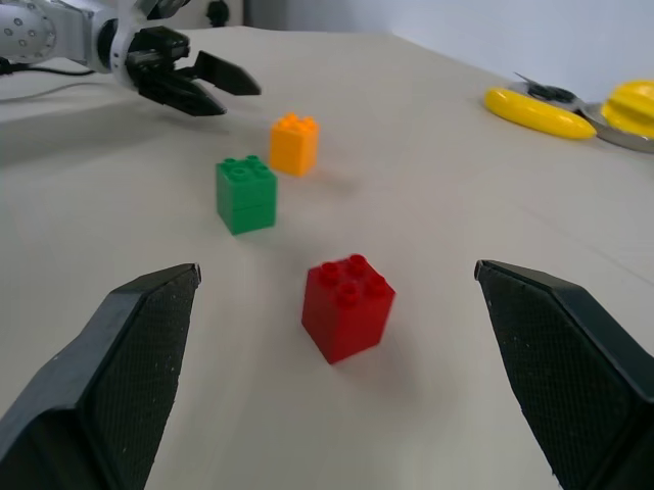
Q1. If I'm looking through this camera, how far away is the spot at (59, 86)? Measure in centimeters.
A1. 42.7

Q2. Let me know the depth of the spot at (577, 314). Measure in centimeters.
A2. 6.8

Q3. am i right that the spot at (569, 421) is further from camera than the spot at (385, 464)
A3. no

